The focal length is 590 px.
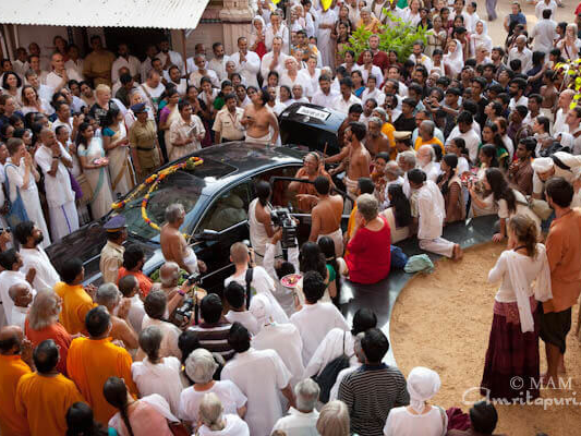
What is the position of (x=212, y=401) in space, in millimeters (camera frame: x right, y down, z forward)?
(-490, 1147, 3684)

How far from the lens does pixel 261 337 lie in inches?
180

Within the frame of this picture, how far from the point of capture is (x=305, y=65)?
12.2m

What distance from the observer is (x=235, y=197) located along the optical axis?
7044mm

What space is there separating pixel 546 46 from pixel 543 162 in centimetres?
892

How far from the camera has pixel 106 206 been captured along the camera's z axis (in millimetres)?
8895

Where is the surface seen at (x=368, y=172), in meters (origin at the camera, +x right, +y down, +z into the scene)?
(1.07, -0.62, 7.99)

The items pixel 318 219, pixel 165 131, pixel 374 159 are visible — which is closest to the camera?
pixel 318 219

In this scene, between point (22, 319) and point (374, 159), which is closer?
point (22, 319)

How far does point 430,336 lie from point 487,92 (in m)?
5.51

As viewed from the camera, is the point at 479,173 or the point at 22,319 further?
the point at 479,173

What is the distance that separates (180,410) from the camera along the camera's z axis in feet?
13.8

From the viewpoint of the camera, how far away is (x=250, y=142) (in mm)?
8571

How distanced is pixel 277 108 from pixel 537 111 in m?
4.29

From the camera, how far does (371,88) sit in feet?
35.0

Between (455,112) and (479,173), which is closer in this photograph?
(479,173)

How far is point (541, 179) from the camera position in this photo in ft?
21.8

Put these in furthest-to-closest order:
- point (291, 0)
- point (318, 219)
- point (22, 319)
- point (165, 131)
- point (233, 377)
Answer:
point (291, 0) > point (165, 131) > point (318, 219) > point (22, 319) > point (233, 377)

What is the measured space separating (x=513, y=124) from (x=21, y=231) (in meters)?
7.17

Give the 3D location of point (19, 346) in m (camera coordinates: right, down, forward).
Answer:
(-2.04, 0.96, 4.47)

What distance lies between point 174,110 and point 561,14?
17638mm

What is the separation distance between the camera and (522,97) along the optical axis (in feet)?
33.2

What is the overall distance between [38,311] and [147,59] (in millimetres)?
8209
